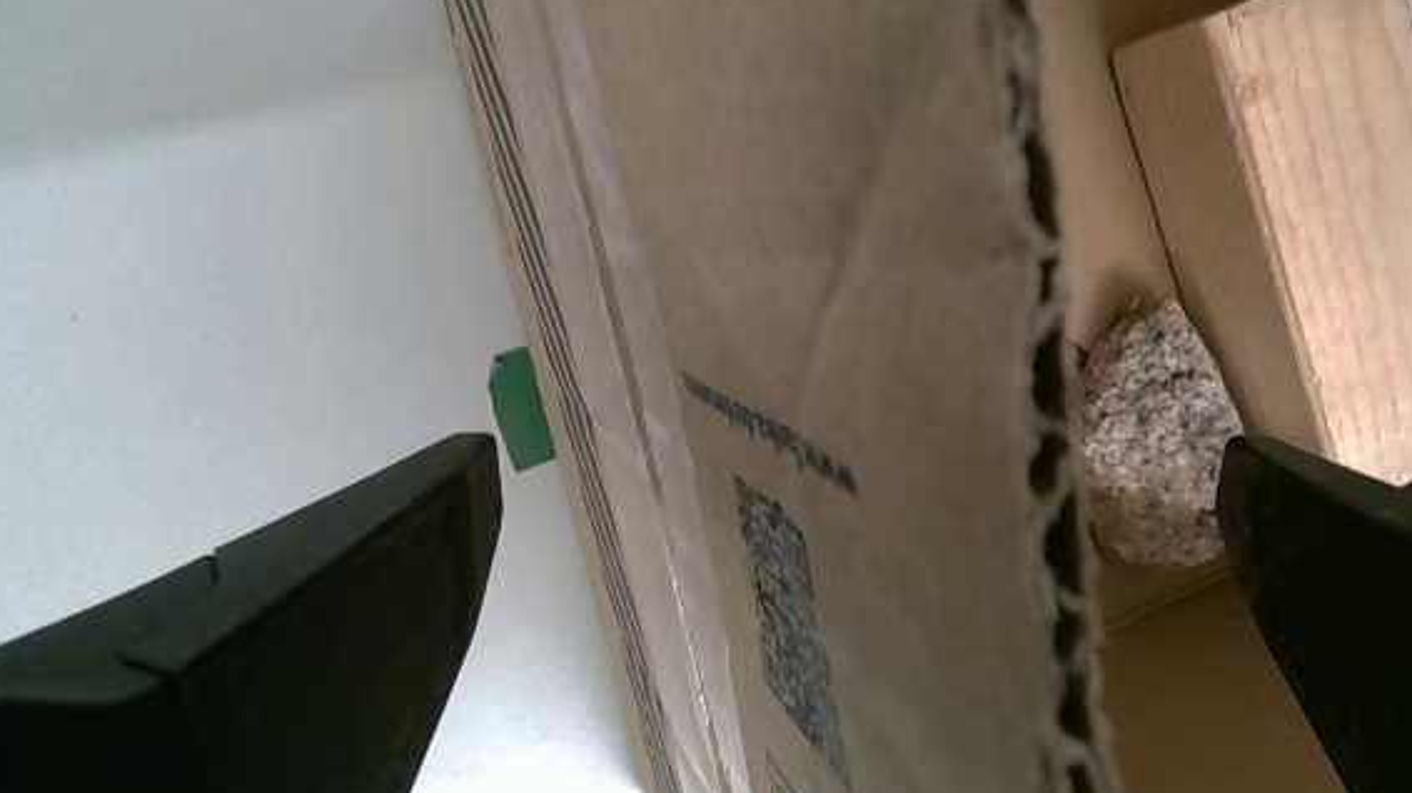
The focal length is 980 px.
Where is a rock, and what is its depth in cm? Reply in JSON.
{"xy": [1158, 417], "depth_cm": 23.5}
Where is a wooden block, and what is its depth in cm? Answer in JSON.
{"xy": [1286, 120], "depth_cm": 21.9}
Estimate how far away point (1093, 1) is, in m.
0.244
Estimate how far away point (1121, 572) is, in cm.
25.9
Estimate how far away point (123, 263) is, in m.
0.182
